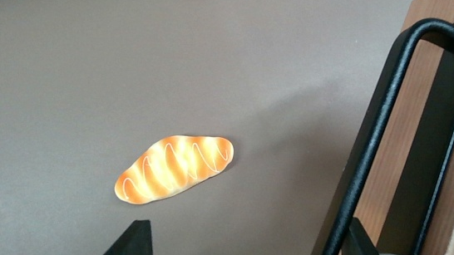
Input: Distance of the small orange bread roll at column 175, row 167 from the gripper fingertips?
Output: The small orange bread roll at column 175, row 167 is 210 millimeters away.
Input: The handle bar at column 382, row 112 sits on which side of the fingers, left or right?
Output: Looks like right.
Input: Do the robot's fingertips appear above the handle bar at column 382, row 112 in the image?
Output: No.
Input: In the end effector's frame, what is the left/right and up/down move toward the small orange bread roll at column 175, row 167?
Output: The sideways and vertical offset from the gripper's axis to the small orange bread roll at column 175, row 167 is 89 millimeters left and 47 millimeters down.
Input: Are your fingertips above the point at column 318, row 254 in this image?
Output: Yes.
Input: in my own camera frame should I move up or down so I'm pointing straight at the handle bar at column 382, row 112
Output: I'd say up.
